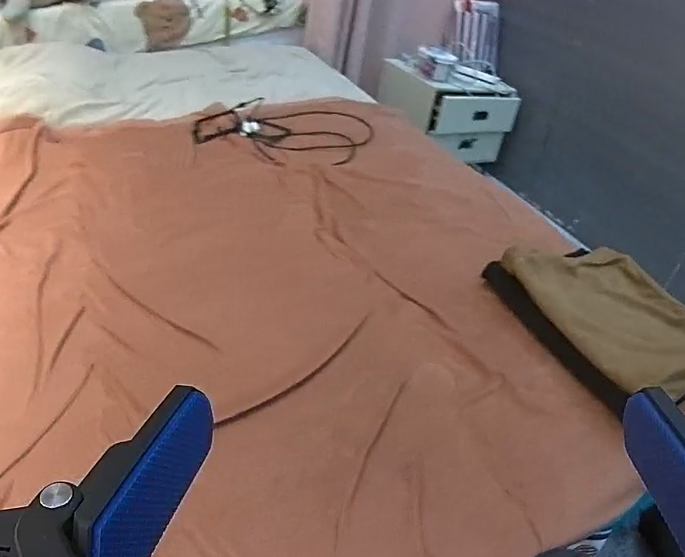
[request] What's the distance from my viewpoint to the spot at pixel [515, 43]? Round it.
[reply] Its depth is about 161 cm.
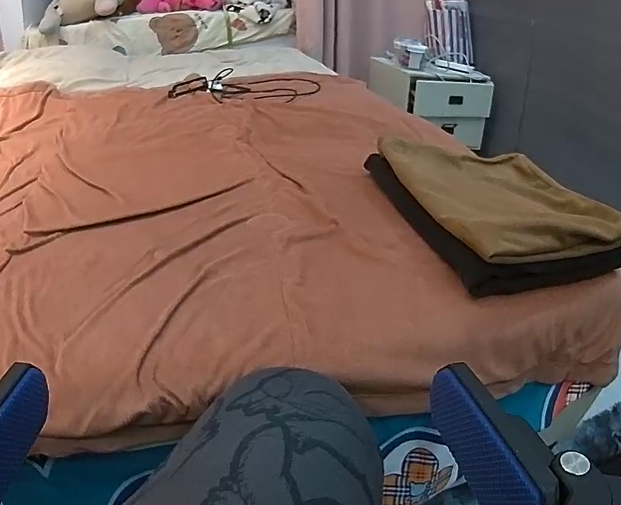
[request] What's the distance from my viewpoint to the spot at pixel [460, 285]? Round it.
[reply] Its depth is about 45 cm.
